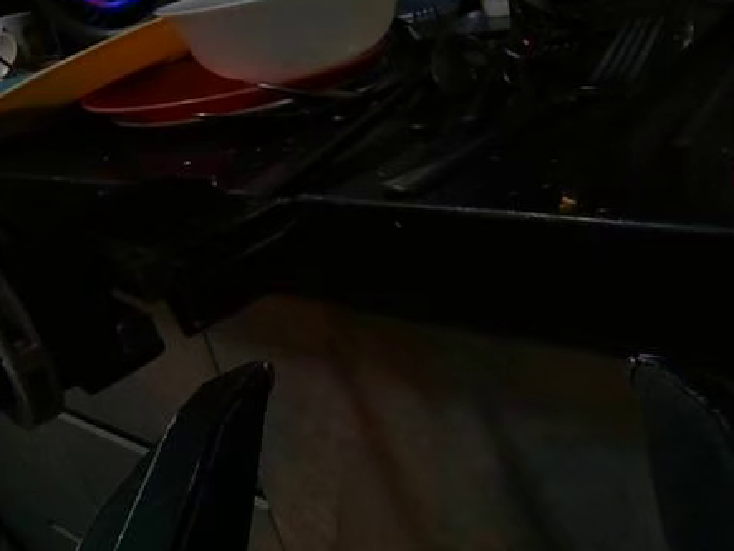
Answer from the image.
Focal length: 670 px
Is the distance from the camera to the point at (482,543) smaller than the distance from the camera to the point at (610,452)? Reply YES or NO.
NO
Tell me the distance between the point at (388,315) and the point at (482,543). Answer in m. No need to be exact.
0.14 meters
Is the point at (675,464) less than 0.2 meters away from where the picture was taken? Reply YES or NO.
YES
Figure out the depth difference between the point at (388,315) and the closer point at (590,358)
Answer in m. No need to be exact.
0.05 meters
Work out how much farther the point at (15,512) lies from the camera than the point at (529,336) does. Answer in m. No need to be exact.
0.65 meters
Give me the direct distance from the point at (590,358) to the point at (15,512). Answer in m. No need to be exact.
0.92 meters
